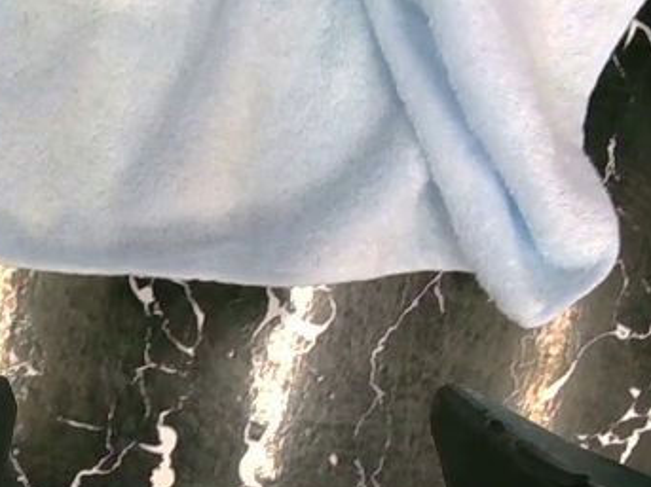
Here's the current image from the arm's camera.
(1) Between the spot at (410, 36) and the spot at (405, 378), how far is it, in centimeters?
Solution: 12.1 centimetres
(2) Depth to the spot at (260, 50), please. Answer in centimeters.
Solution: 24.4 centimetres
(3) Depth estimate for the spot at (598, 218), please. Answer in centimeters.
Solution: 24.5 centimetres
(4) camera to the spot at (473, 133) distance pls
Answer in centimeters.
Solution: 24.3 centimetres
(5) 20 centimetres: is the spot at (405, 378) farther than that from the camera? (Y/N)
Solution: Y
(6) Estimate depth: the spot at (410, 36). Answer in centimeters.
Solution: 24.3 centimetres
